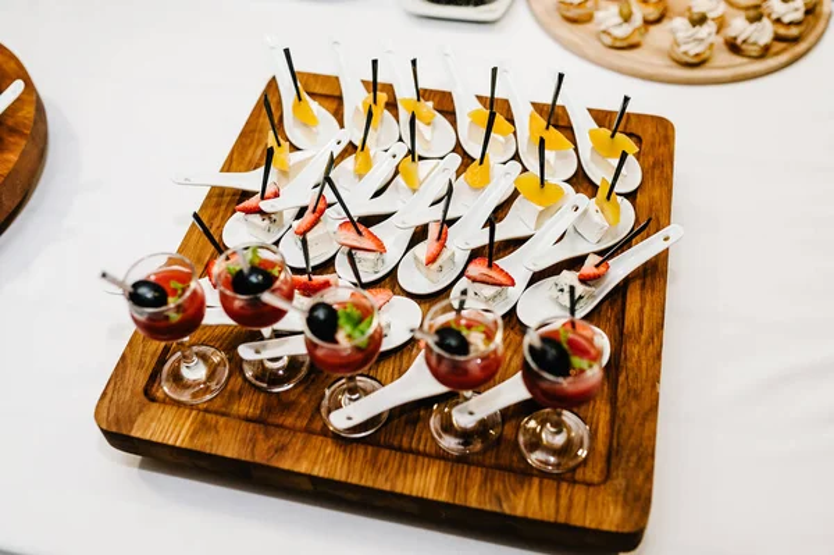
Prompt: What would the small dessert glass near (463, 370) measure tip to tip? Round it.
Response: About 10cm

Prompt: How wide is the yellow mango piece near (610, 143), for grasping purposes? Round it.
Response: About 2cm

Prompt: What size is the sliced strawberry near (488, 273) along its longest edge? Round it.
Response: About 3cm

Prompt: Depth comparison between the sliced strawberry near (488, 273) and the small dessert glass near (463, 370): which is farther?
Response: The sliced strawberry

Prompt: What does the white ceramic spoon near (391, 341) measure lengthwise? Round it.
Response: About 13cm

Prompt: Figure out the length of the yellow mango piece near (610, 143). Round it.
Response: About 4cm

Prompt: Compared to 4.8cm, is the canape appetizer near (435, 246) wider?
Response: No

